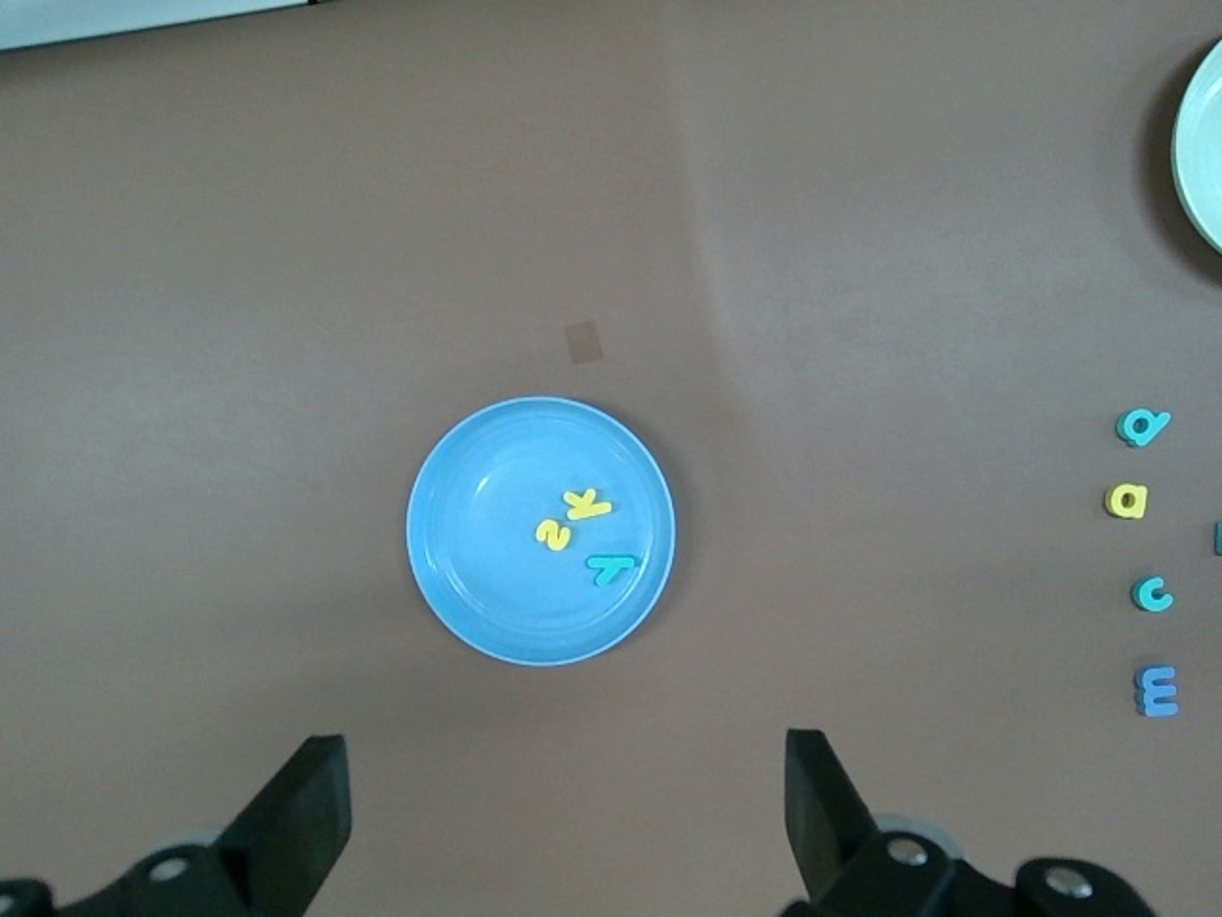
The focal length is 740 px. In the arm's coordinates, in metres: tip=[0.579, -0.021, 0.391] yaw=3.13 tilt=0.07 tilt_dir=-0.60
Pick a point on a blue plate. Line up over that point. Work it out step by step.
Blue plate: pixel (541, 587)
Going straight down, the gripper lands at: (633, 523)
Offset right in the picture ≈ -0.071 m
Offset up in the picture ≈ -0.049 m
Picture right, in the arm's axes = (cos(yaw), sin(yaw)) = (cos(3.13), sin(3.13)) = (-1.000, 0.012)
Picture up, in the arm's axes = (-sin(yaw), cos(yaw)) = (-0.012, -1.000)
Move = offset right · picture right + offset up · picture up = -0.071 · (-1.000, 0.012) + (-0.049) · (-0.012, -1.000) = (0.072, 0.048) m
Goal = tip + move = (0.579, -0.021) + (0.072, 0.048) = (0.651, 0.027) m
Length of the move = √(0.072² + 0.048²) = 0.087 m
Lined up before moving (within 0.02 m)? 0.087 ≥ 0.02, so no
